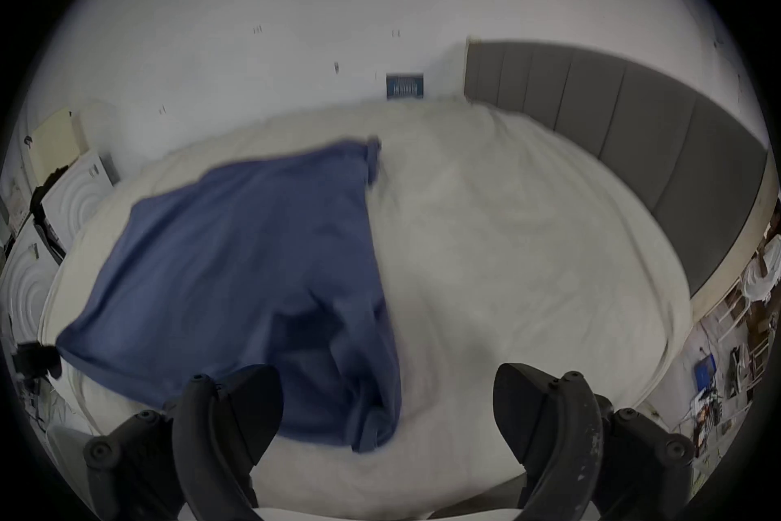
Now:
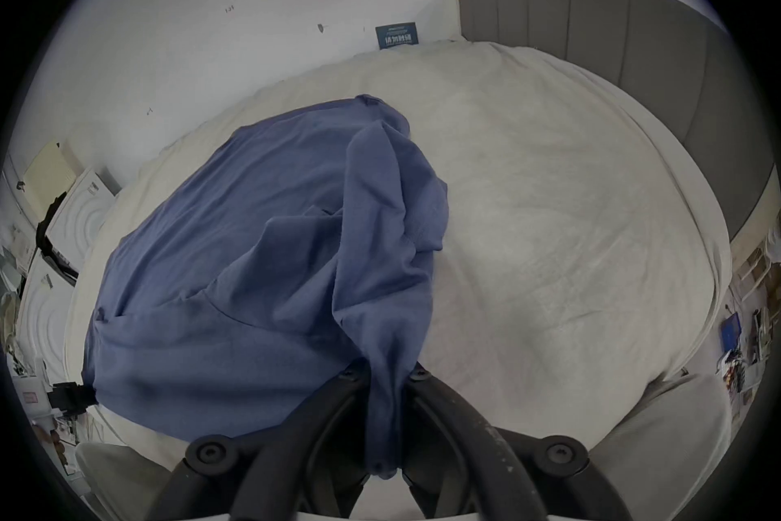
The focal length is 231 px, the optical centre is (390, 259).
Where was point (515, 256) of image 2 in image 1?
[473, 317]
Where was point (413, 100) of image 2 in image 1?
[409, 167]
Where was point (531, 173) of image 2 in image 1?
[498, 247]
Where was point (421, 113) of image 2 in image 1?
[415, 181]
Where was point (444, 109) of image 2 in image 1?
[434, 180]
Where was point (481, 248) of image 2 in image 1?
[447, 308]
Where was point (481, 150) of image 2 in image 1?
[459, 224]
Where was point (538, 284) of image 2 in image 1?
[488, 340]
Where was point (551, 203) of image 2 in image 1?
[510, 275]
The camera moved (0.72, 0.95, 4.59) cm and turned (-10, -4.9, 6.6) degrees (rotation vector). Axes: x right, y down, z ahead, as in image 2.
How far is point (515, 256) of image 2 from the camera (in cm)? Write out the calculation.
Match in image 1: (473, 317)
Lens distortion: too large to triangulate
Estimated depth ≈ 14.2 cm
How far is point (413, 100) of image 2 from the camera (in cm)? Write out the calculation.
Match in image 1: (409, 167)
Lens distortion: too large to triangulate
Estimated depth ≈ 27.0 cm
